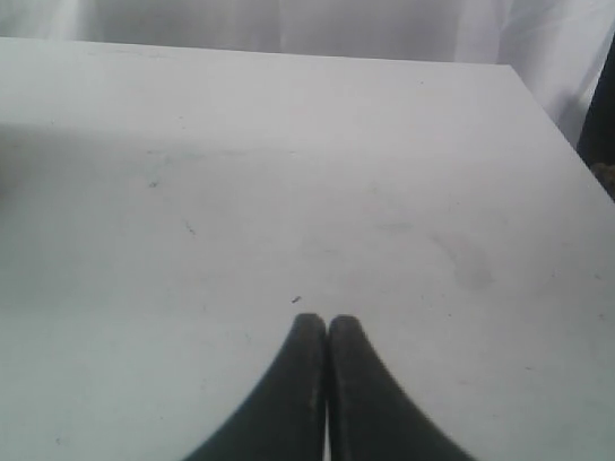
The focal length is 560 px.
I'd like the distance from the camera to pixel (x=469, y=129).
approx. 571 millimeters
Which has the larger depth value, pixel (x=536, y=127) or pixel (x=140, y=228)?
pixel (x=536, y=127)
What's the depth of pixel (x=299, y=438) in this frame?
approx. 74 millimeters
Depth of pixel (x=192, y=225) from the viewer?
approx. 423 millimeters
Range to pixel (x=114, y=321)?
approx. 346 millimeters
Estimate depth: pixel (x=466, y=386).
approx. 320 millimeters
